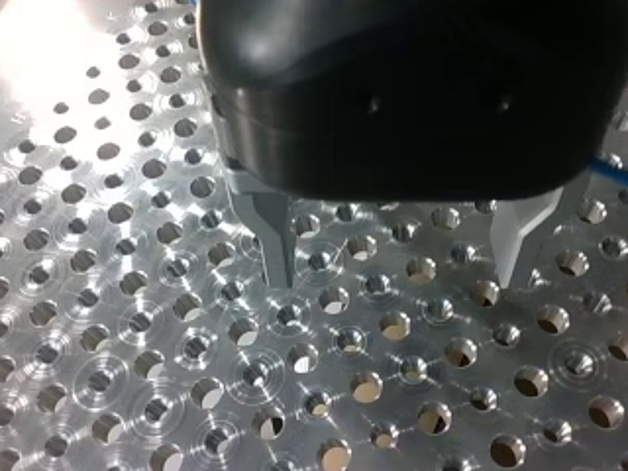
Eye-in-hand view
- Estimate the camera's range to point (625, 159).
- About 19.1 centimeters.
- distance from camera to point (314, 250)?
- About 18.9 centimeters.
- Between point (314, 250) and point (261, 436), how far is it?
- About 5.9 centimeters.
